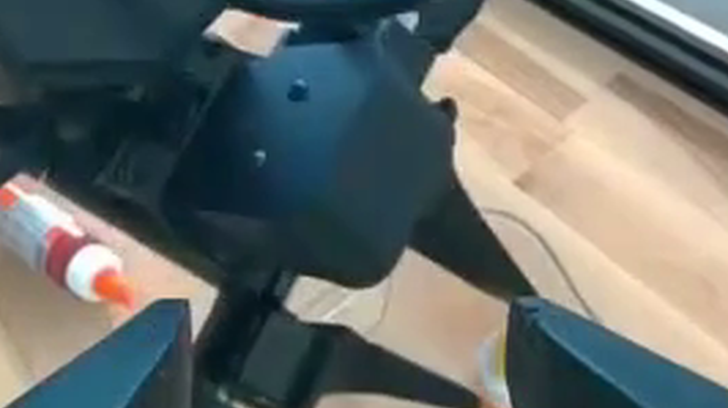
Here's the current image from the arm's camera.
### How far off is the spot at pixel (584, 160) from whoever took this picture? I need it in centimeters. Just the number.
45.8

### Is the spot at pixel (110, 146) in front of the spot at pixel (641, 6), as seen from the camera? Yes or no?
Yes.

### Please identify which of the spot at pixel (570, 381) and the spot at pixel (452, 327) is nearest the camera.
spot at pixel (570, 381)

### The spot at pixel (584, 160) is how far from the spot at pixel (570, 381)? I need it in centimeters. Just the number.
37.9

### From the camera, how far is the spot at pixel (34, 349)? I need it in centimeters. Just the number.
46.8

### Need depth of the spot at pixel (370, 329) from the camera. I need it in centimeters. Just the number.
43.0

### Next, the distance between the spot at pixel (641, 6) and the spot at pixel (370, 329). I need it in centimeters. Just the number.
22.6

